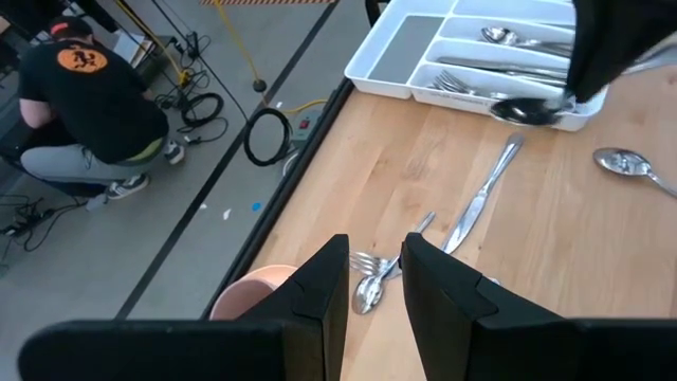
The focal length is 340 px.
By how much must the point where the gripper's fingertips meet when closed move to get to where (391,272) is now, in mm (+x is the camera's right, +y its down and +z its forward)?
(56, 84, 340)

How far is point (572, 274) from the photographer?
38.4 centimetres

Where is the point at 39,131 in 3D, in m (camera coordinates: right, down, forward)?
(-1.578, -0.326, 1.773)

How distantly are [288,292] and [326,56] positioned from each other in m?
2.255

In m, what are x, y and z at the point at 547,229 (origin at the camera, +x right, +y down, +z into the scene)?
(0.253, 0.043, 0.417)

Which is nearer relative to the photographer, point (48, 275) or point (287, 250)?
point (287, 250)

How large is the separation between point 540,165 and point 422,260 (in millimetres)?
453

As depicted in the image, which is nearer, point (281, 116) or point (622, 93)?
point (622, 93)

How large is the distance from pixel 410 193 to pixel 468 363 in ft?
1.469

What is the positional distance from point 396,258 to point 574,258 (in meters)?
0.207

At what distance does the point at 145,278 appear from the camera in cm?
167.1

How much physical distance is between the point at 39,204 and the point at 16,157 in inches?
26.71

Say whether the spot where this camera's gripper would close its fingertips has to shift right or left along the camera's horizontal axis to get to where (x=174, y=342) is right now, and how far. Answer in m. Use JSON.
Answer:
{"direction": "left", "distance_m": 0.028}

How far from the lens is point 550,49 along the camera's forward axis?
526mm

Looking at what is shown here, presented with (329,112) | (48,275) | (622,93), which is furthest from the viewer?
(48,275)

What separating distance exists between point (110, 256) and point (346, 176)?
1.820 metres

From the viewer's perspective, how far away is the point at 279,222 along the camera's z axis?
1.794 feet

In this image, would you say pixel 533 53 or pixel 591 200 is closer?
pixel 591 200

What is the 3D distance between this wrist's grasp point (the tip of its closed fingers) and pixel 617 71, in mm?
238

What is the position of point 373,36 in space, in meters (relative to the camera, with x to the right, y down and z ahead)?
(0.061, -0.296, 0.642)

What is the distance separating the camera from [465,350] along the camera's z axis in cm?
6.1

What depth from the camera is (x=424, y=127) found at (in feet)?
1.809

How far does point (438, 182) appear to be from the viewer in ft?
1.626

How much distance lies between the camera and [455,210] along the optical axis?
0.467 meters

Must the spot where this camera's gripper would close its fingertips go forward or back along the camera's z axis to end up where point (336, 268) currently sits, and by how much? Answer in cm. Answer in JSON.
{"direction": "back", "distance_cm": 2.8}

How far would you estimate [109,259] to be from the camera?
5.965 feet

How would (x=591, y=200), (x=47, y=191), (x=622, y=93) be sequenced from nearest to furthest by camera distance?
1. (x=591, y=200)
2. (x=622, y=93)
3. (x=47, y=191)
